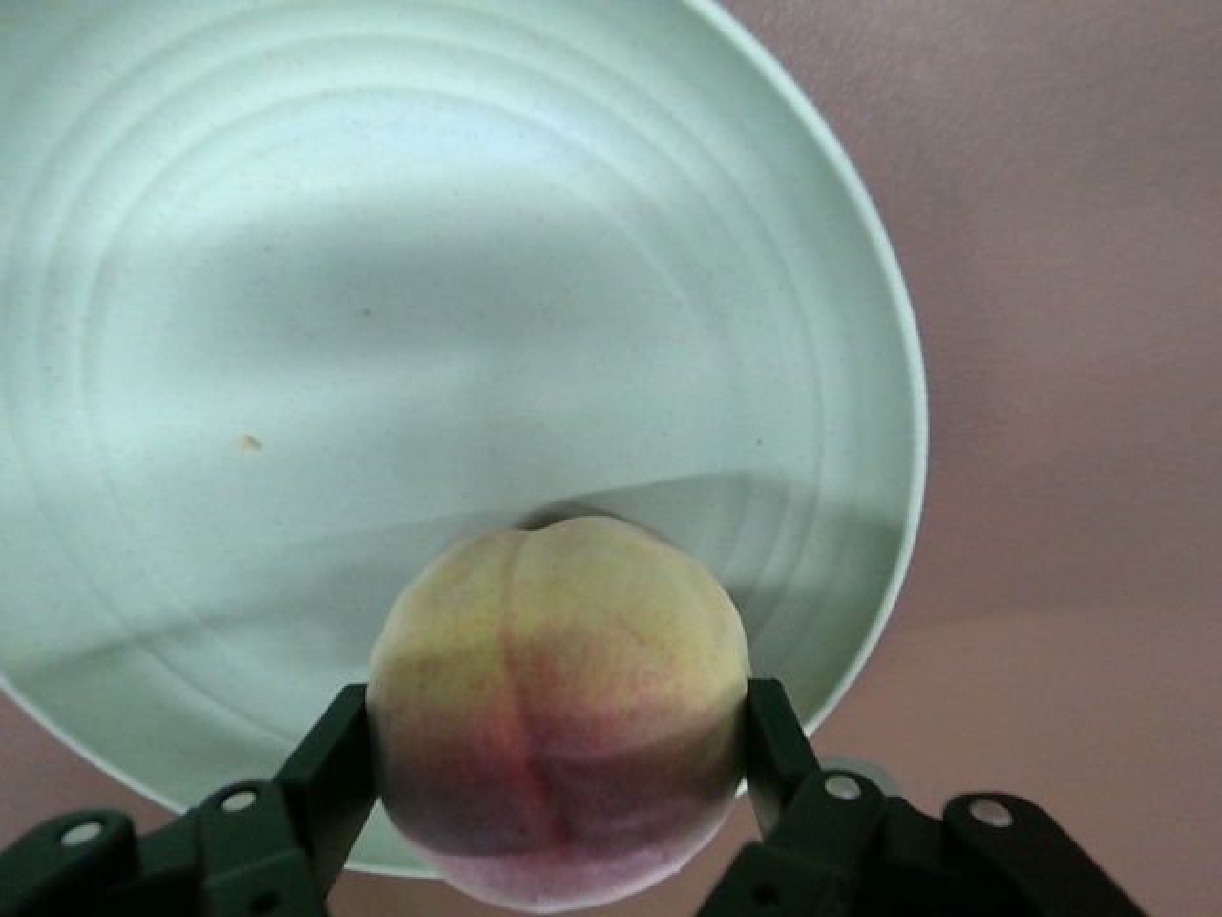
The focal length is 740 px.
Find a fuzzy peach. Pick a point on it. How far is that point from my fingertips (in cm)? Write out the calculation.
Where the fingertips would meet: at (566, 730), depth ≈ 16.4 cm
Fuzzy peach: at (558, 682), depth ≈ 12.9 cm
Ahead = object depth − fingertip depth = 12.9 − 16.4 = -3.5 cm
Right of the fingertips ≈ 0.1 cm
Down from the fingertips ≈ -2.1 cm
Straight-line distance = √(ahead² + right² + down²) = √((-3.5)² + 0.1² + (-2.1)²) = 4.1 cm
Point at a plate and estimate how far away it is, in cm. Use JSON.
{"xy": [384, 281], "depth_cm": 15.7}
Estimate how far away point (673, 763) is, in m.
0.130
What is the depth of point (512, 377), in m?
0.164
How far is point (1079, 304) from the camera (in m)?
0.157
